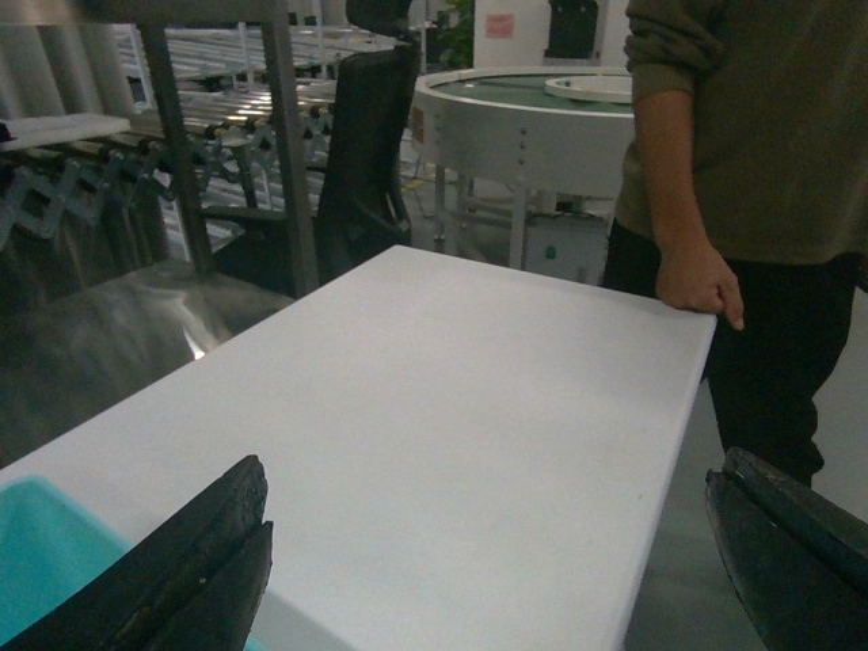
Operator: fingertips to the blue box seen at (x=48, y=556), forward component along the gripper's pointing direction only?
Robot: The blue box seen at (x=48, y=556) lies ahead of the gripper tips, along the gripper axis, by 0.137 meters.
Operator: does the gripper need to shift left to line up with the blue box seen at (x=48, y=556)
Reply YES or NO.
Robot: YES
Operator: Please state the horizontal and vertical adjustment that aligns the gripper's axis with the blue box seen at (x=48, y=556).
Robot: In the gripper frame, pointing the fingers straight at the blue box seen at (x=48, y=556) calls for a shift of 0.240 meters left and 0.202 meters down.
